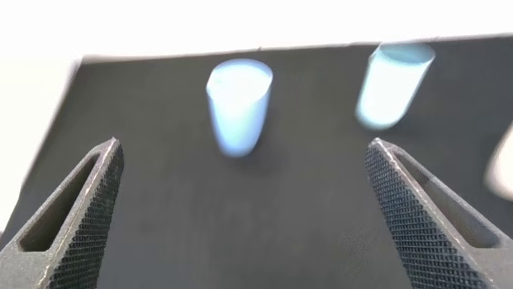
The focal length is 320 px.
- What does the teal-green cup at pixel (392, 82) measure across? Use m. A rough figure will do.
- 0.07 metres.
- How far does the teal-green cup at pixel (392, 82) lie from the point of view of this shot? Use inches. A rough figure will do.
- 17 inches.
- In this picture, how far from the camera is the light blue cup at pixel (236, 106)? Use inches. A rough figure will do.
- 15 inches.
